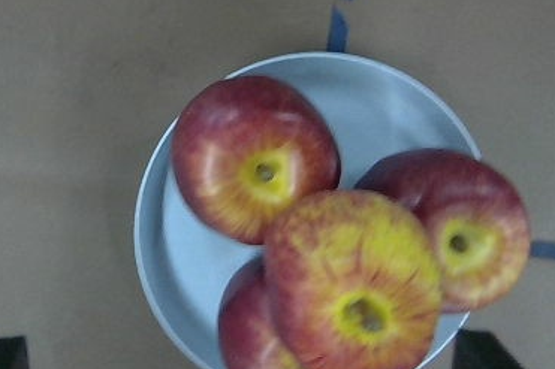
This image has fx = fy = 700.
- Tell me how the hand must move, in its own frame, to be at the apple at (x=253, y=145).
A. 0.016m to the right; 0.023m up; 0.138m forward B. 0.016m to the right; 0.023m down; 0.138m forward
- A
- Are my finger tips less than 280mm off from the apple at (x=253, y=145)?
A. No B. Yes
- B
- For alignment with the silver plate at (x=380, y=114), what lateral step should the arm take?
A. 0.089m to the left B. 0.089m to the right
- B
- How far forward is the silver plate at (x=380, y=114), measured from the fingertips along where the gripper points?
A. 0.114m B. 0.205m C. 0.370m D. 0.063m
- B
